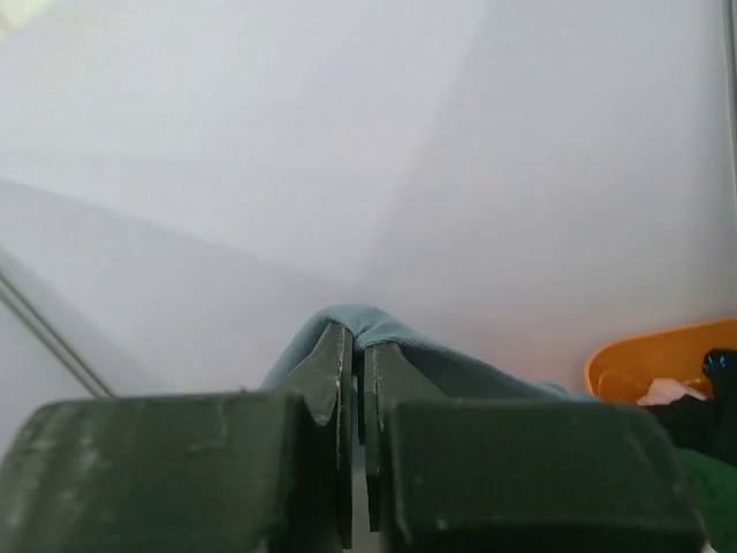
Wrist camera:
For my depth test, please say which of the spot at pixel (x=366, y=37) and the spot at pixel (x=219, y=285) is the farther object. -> the spot at pixel (x=219, y=285)
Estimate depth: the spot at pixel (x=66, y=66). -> 62.1 centimeters
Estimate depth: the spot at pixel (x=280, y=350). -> 83.8 centimeters
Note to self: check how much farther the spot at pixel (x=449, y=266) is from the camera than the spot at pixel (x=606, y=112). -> 14.6 centimeters
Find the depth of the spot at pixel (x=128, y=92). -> 62.7 centimeters
